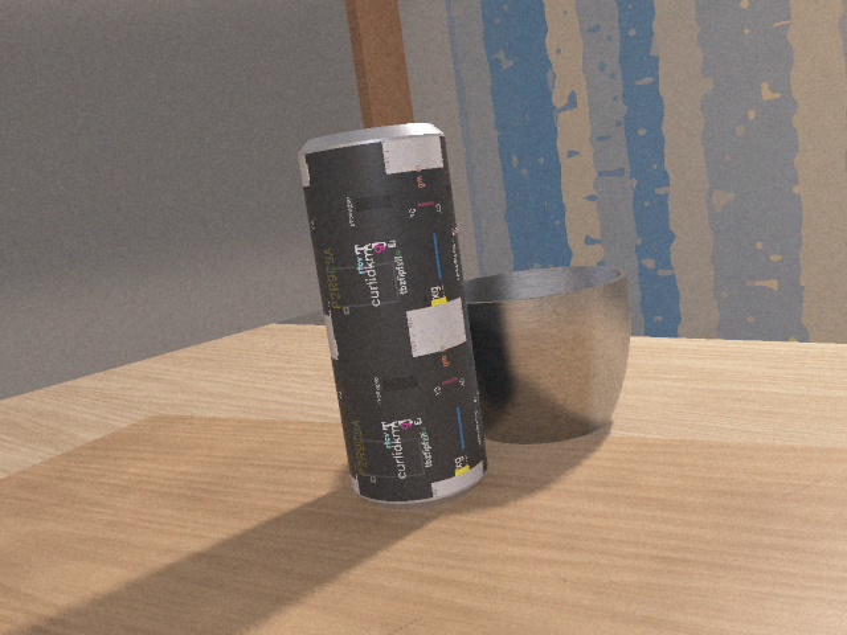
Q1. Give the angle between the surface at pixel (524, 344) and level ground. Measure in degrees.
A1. 86

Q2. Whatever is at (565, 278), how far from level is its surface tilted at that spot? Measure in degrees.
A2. 90

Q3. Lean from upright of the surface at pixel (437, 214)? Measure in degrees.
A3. 0

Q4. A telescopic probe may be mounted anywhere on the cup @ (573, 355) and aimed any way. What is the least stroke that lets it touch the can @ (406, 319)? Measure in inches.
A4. 0.4

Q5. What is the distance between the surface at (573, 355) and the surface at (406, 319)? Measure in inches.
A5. 3.2

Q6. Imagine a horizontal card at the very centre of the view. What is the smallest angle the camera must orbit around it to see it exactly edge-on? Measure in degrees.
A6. 10

